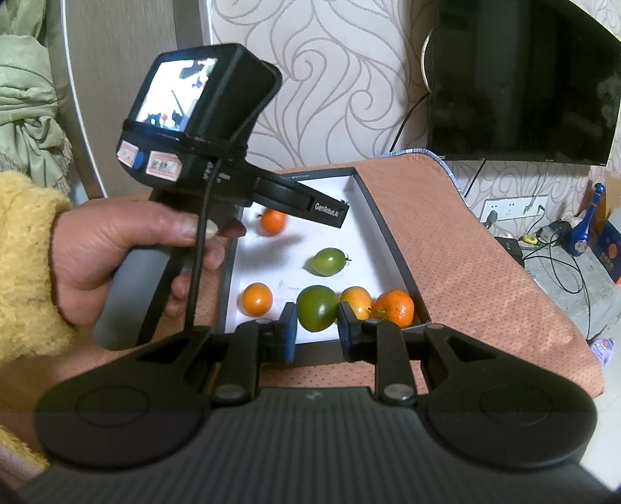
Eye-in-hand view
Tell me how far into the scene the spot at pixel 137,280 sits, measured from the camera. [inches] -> About 5.4 in.
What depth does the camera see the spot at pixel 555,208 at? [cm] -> Its depth is about 87.1 cm.
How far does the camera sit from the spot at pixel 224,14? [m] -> Somewhere near 0.433 m.
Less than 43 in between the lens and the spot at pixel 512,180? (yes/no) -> Yes.
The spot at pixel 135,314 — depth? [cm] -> Somewhere near 13.8 cm.
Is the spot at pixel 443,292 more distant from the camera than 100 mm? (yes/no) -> Yes.
